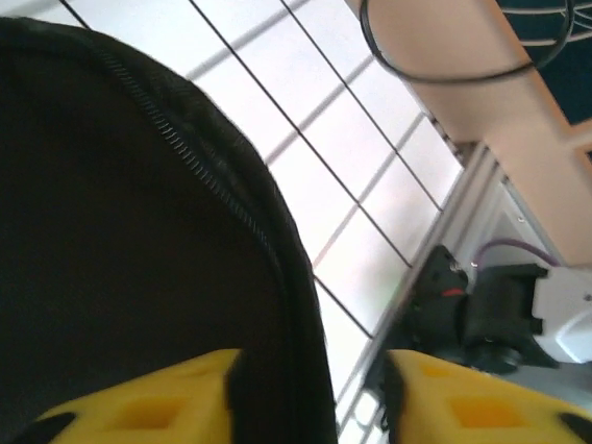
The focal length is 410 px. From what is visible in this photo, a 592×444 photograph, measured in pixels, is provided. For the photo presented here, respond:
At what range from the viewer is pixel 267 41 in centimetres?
41.8

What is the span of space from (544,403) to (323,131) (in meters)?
0.392

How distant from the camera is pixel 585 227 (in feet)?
2.021

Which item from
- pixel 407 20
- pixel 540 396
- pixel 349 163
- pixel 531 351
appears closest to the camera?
pixel 540 396

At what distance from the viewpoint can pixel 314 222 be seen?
406 millimetres

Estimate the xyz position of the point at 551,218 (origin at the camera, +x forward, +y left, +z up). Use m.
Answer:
(0.637, -0.406, 0.006)

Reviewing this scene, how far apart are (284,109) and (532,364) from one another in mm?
319

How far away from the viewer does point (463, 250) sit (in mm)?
530

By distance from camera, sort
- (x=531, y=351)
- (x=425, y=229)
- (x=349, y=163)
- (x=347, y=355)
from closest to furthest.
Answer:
(x=531, y=351), (x=347, y=355), (x=349, y=163), (x=425, y=229)

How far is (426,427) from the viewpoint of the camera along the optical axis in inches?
2.61

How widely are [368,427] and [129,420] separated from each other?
0.373 metres

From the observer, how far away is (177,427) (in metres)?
0.062

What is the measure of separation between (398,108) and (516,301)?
0.926ft

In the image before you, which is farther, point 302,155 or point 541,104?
point 541,104

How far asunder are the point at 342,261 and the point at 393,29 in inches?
14.09

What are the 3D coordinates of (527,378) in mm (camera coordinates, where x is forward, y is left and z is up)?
(518, -299, -202)

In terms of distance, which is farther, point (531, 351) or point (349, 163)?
point (349, 163)

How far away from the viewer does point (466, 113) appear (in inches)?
23.52

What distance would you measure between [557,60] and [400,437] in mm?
560

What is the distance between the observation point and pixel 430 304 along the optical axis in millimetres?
422

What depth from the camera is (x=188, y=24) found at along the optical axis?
0.371 m

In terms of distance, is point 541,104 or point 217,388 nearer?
point 217,388

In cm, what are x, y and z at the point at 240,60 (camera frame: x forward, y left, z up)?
(39.4, 5.3, 15.4)
